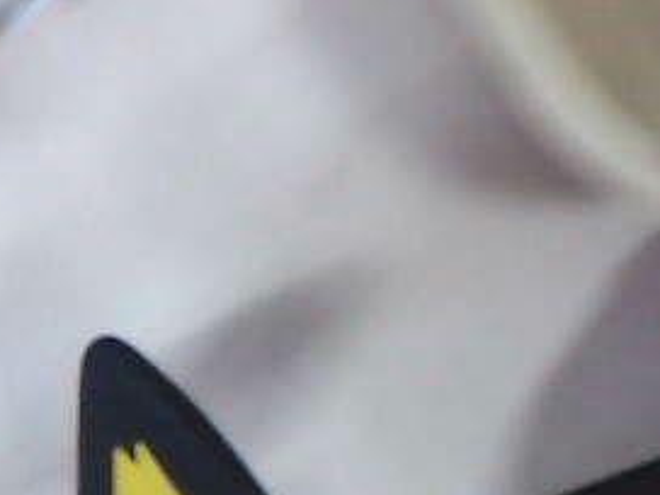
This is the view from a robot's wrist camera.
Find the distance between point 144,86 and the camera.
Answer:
0.180 m.
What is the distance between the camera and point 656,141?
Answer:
0.174 m.
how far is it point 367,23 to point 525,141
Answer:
0.032 m.
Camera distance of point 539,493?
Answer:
0.163 m.
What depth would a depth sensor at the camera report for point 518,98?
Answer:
0.178 m.
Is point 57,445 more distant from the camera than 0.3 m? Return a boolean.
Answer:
False
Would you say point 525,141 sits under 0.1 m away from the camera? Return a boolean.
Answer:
False
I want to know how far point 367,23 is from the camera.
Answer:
0.182 m.
